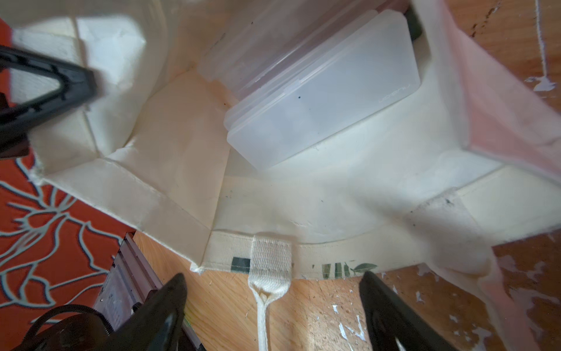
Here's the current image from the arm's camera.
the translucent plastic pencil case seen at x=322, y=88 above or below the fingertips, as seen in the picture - above
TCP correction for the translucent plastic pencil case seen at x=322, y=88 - right 0.037 meters / up 0.073 meters
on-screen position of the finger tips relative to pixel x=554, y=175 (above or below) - below
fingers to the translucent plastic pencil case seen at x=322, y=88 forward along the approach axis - 0.108 meters
